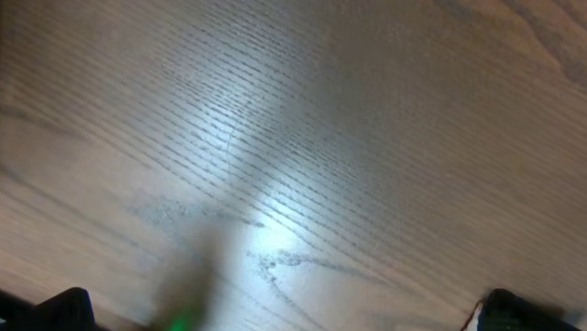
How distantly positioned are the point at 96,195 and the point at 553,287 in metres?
0.349

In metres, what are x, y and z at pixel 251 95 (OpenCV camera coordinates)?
(-0.027, -0.044, 0.257)

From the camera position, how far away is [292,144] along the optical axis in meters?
0.270

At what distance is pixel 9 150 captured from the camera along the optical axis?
0.980ft

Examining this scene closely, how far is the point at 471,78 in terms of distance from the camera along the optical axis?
237mm

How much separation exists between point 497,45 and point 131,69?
220 mm

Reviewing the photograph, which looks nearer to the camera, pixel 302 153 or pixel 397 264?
pixel 302 153

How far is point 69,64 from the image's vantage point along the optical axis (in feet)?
0.859

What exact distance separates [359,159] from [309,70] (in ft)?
0.220

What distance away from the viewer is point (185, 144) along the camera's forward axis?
0.279 metres

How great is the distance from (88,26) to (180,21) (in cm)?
6.1

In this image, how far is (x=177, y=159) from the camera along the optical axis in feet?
0.936

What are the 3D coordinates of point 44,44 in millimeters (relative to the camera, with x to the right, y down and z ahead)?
(-162, -79, 257)

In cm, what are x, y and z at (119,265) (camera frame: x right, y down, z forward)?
(-14.9, 8.5, 34.0)

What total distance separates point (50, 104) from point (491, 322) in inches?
11.56

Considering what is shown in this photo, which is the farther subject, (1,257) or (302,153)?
(1,257)

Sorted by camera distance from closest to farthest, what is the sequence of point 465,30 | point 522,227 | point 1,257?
1. point 465,30
2. point 522,227
3. point 1,257

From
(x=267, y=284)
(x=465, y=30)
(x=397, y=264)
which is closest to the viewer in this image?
(x=465, y=30)

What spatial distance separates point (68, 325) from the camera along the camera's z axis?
0.087 m

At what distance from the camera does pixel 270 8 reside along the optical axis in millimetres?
232

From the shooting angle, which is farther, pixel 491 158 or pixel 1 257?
pixel 1 257

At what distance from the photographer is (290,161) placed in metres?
0.276

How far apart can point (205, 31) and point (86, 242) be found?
208 mm
